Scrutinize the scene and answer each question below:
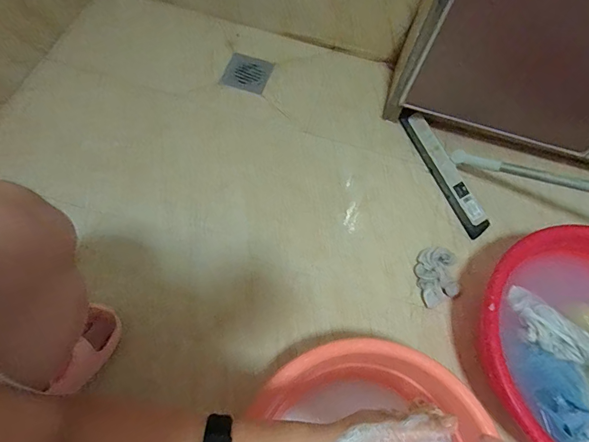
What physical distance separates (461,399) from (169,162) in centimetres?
62.8

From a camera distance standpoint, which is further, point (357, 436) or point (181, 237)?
point (181, 237)

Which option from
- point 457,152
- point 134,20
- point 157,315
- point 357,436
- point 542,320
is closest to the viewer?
point 357,436

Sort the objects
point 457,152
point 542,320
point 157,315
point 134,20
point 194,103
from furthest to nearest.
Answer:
point 134,20
point 194,103
point 457,152
point 157,315
point 542,320

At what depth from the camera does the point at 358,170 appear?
0.741m

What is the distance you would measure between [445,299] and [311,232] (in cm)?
26.5

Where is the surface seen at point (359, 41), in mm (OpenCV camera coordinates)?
(148, -407, 828)

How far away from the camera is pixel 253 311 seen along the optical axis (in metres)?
0.624

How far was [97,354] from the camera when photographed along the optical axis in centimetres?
55.8

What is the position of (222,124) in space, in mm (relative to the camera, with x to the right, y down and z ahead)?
(-152, -201, 777)

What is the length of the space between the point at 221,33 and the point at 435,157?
21.81 inches

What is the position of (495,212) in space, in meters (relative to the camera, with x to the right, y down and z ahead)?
(0.397, -0.016, 0.715)

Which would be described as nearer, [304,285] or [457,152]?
[304,285]

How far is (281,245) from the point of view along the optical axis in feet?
2.197

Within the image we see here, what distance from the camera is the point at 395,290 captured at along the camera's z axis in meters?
0.649

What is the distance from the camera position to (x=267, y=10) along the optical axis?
84.2 cm

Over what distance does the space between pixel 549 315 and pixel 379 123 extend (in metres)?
0.467

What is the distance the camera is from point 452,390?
0.471m

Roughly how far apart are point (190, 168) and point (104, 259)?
225 millimetres

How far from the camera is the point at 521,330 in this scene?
54.3 cm

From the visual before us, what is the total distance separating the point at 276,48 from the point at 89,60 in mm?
422

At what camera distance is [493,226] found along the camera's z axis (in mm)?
700
